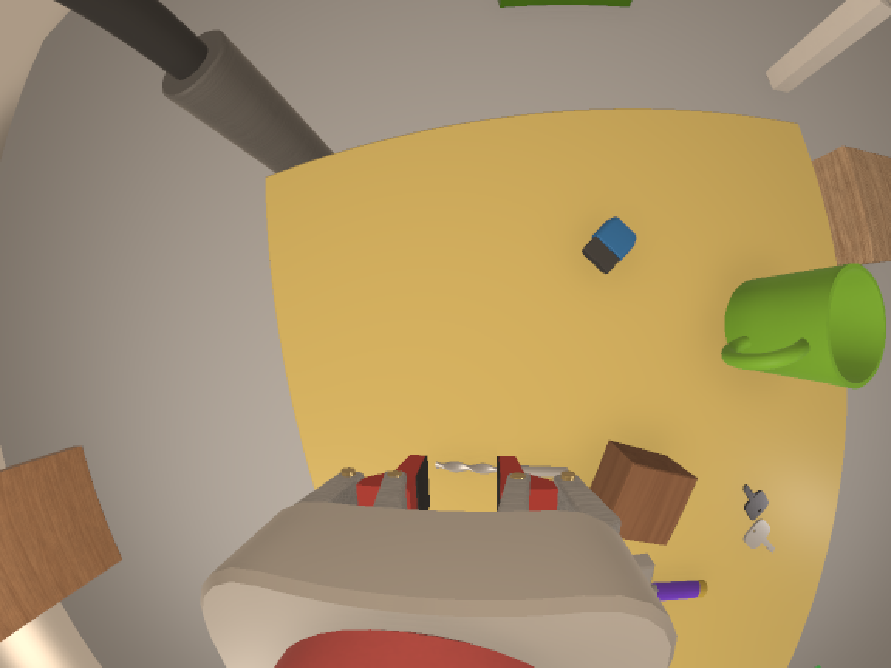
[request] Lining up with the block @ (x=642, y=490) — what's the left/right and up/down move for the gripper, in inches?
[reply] 4.2 inches right, 1.7 inches down
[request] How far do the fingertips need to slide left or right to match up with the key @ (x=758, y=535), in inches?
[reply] 10.5 inches right
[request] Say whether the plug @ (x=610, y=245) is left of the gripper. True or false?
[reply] false
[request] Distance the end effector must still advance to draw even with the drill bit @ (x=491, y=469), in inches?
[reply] 4.8 inches
